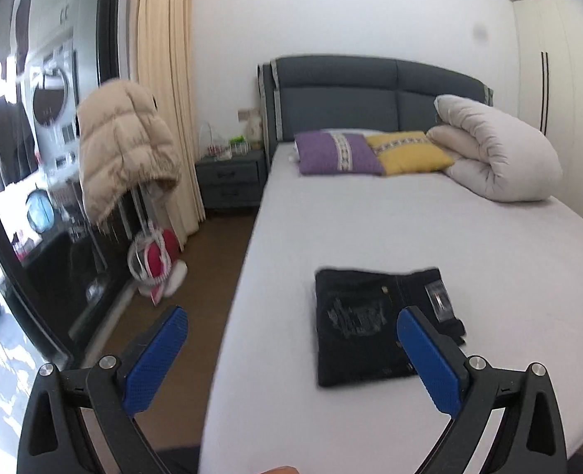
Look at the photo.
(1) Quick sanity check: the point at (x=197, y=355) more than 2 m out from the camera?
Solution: no
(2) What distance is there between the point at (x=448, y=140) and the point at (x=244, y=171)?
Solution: 1.461 m
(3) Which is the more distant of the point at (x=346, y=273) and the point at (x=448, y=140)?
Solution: the point at (x=448, y=140)
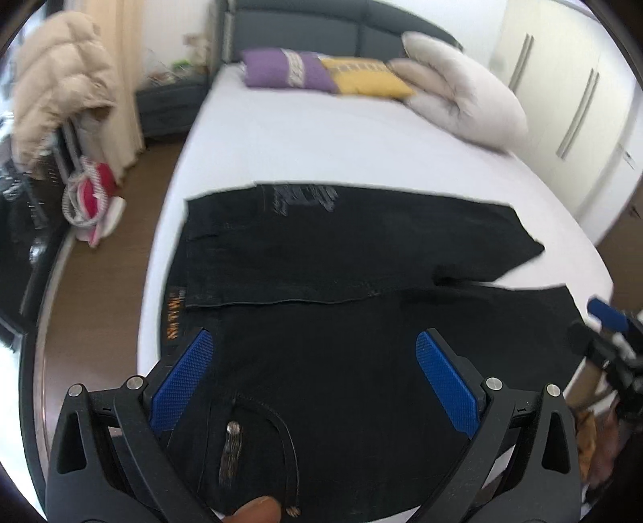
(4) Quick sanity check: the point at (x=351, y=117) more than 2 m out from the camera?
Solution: no
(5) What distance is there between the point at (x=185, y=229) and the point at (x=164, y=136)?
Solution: 1.777 m
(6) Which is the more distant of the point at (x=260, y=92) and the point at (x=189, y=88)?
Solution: the point at (x=189, y=88)
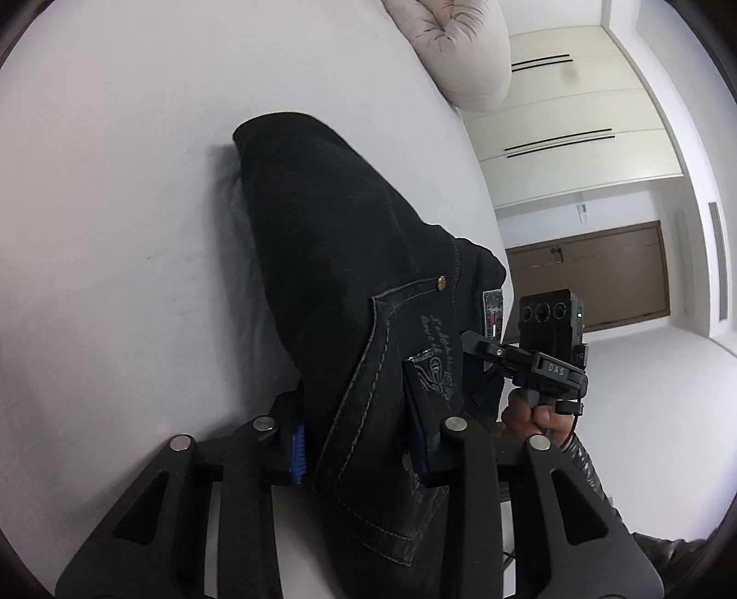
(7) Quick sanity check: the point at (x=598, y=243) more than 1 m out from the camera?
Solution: yes
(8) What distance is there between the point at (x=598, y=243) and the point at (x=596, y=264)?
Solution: 0.201 m
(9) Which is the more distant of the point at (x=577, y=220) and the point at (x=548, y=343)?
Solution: the point at (x=577, y=220)
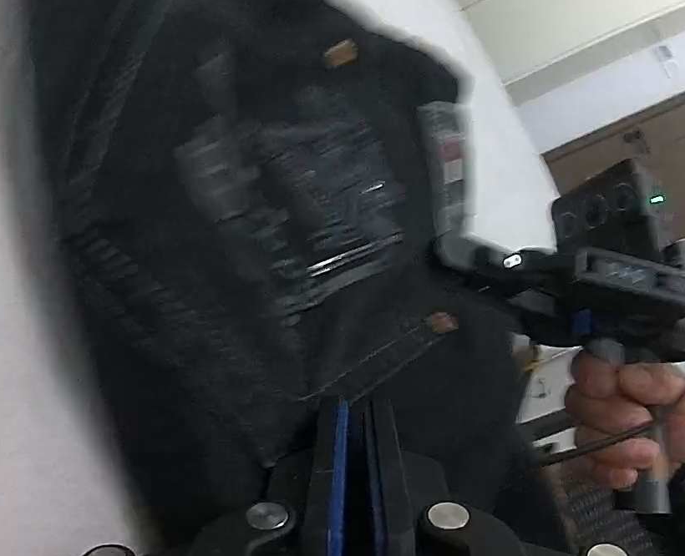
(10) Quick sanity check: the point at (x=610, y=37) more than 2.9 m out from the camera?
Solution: no
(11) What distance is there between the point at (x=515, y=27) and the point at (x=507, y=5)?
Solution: 0.127 m
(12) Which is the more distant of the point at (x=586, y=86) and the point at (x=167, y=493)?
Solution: the point at (x=586, y=86)
